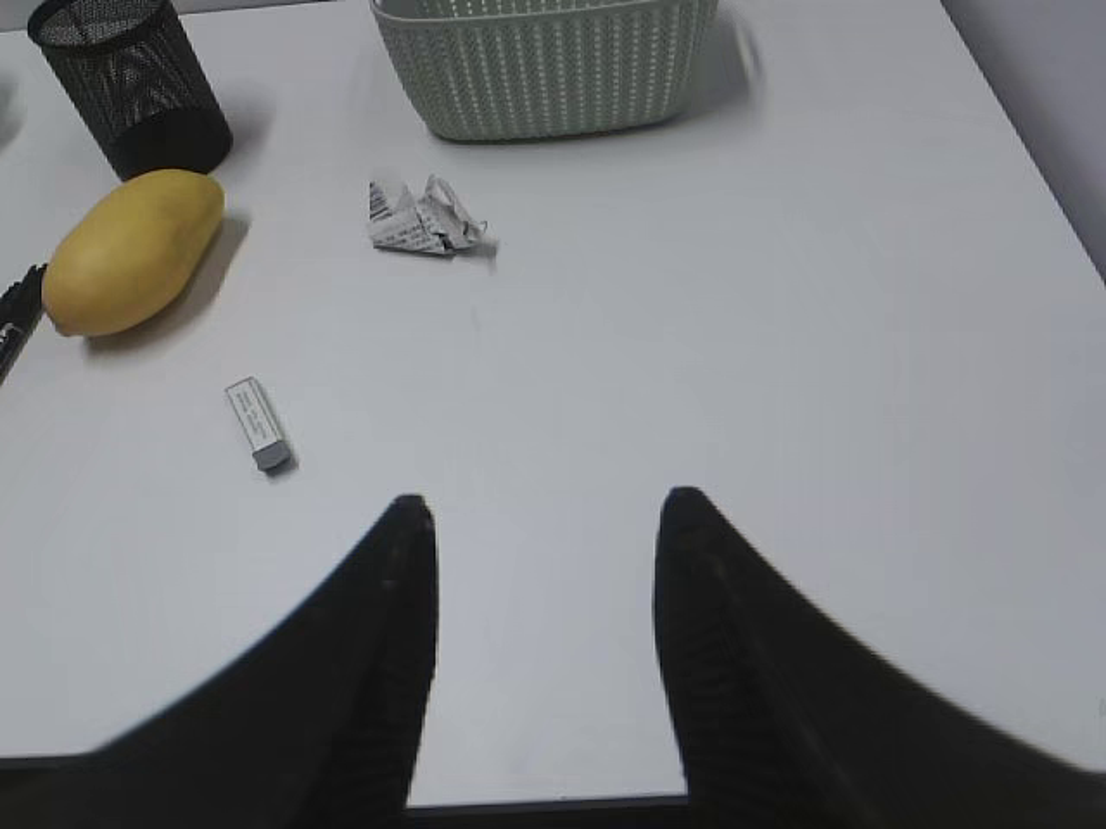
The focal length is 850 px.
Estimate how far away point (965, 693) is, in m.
0.301
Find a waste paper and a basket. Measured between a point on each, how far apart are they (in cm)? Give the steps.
Waste paper: at (424, 220), depth: about 47.3 cm
Basket: at (545, 68), depth: about 46.5 cm
Offset in the image plane: about 10.6 cm
Depth offset = 47.3 - 46.5 = 0.8 cm
Total distance = sqrt(offset in the image plane^2 + depth offset^2) = sqrt(10.6^2 + 0.8^2) = 10.6 cm
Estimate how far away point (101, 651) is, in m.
0.338
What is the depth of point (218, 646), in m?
0.335
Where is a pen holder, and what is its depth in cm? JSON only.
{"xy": [130, 83], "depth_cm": 47.0}
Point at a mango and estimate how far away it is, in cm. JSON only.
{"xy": [135, 249], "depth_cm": 42.0}
